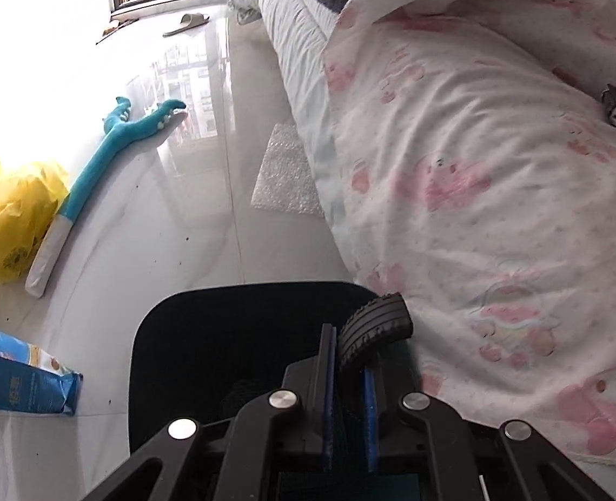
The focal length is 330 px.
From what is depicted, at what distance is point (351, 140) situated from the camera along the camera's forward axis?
30.3 cm

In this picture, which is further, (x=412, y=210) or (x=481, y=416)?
(x=412, y=210)

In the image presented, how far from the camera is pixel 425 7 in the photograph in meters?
0.234

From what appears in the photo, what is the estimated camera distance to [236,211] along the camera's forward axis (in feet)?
2.198

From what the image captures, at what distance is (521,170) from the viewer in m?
0.158

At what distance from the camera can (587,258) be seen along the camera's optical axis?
0.393 feet

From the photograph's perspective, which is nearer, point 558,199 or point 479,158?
point 558,199

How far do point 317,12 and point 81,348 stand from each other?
2.267 feet

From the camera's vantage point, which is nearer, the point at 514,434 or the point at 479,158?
the point at 514,434

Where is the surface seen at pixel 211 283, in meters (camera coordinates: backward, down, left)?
(-0.581, 0.059, 0.174)

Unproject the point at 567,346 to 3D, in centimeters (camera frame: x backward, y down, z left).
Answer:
(-12.2, 4.8, -12.5)

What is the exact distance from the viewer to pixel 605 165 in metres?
0.138

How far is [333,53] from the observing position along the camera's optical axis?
0.298 meters

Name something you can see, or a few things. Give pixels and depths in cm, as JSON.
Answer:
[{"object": "pink patterned bed cover", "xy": [485, 164], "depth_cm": 17.6}, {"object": "dark round trash bin", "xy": [198, 325], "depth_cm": 28.2}, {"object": "white shiny floor", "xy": [177, 217], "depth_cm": 65.6}, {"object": "small black rubber toy tyre", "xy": [374, 333], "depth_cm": 9.3}]

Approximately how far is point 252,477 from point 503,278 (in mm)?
164

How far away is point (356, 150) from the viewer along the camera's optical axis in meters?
0.296

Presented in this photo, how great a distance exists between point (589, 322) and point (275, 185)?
653mm

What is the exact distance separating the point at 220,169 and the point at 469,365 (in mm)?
681
